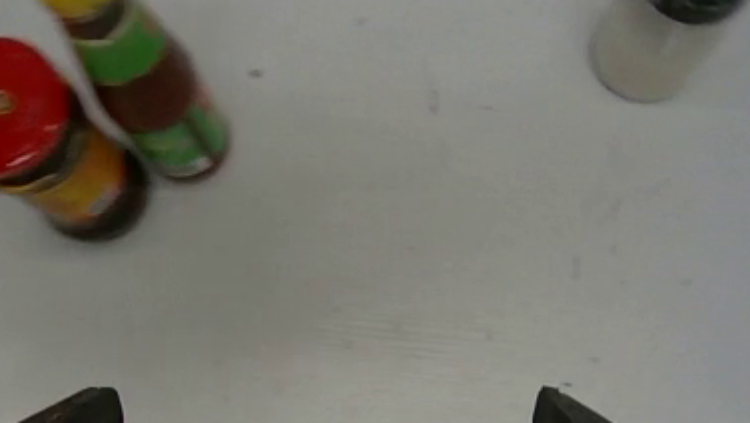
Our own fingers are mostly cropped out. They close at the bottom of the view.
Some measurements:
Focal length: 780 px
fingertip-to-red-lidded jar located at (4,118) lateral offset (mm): left: 152
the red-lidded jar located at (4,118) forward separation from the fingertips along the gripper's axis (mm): 206
